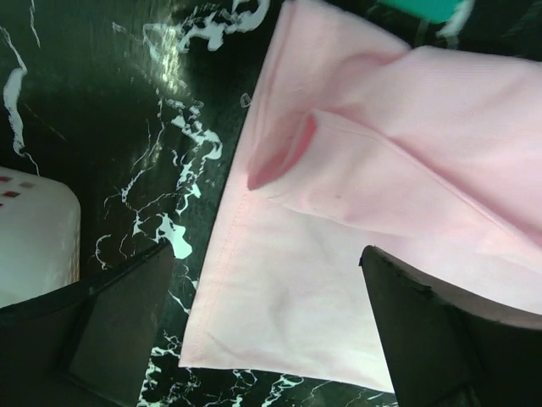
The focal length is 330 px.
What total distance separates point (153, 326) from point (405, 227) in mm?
166

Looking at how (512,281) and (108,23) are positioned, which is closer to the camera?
(108,23)

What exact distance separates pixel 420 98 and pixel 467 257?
132mm

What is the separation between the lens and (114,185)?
0.19 meters

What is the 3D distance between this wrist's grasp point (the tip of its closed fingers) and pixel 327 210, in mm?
67

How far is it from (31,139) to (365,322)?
0.27m

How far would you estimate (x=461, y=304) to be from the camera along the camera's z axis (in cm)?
8.5

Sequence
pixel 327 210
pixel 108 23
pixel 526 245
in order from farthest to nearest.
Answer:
pixel 526 245 > pixel 327 210 > pixel 108 23

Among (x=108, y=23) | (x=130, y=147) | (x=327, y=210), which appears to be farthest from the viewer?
(x=327, y=210)

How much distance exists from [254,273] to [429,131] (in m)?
0.15

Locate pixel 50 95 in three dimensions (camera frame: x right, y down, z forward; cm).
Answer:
(-10.8, -5.4, 16.0)

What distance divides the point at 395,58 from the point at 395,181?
2.77 inches

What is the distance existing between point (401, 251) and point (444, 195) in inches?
1.96

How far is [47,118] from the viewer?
0.546ft

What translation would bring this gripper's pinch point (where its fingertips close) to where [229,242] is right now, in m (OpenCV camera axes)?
(-0.027, 0.005, 0.071)

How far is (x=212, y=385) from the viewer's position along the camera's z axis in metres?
0.34

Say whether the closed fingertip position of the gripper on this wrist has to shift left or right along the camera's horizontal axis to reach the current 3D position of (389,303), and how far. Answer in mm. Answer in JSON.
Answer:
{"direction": "right", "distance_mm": 46}

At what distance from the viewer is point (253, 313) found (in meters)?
0.27

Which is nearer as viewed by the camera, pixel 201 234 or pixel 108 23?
pixel 108 23

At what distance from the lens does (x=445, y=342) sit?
0.09 m

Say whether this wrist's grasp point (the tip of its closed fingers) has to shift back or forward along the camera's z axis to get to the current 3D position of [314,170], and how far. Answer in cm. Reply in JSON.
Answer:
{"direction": "forward", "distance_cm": 3.9}

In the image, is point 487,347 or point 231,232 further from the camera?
point 231,232

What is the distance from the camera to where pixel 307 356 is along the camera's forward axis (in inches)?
12.11

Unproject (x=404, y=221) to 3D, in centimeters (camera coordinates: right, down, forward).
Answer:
(8.6, 1.0, 21.4)

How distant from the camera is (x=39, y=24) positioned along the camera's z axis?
5.59 inches

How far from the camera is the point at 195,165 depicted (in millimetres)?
185

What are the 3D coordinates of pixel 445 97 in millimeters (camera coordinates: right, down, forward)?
(88, -56, 166)
